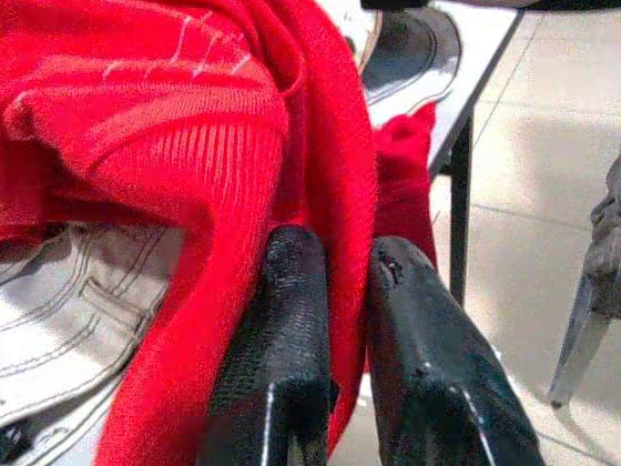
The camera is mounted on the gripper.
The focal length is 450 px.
Please compare the spot at pixel (273,152) and the spot at pixel (49,346) and say which is nearer to the camera. -> spot at pixel (273,152)
Tell me how far into the scene the point at (160,100) sits, measured from the camera. Give it in m. -> 0.084
Which is further into the scene, the spot at pixel (83,402) or the spot at pixel (94,166)? -> spot at pixel (83,402)
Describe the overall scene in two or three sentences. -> Two black gripper fingers reach in from the bottom of the view and pinch a fold of bright red ribbed fabric. White items with dark stitching lie on a pale surface around it. A light tiled floor is visible on the right, along with part of a grey object at the edge.
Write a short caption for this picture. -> Black gripper fingers holding red knit fabric
Let me know the depth of the spot at pixel (133,118). Give it in m. -> 0.080
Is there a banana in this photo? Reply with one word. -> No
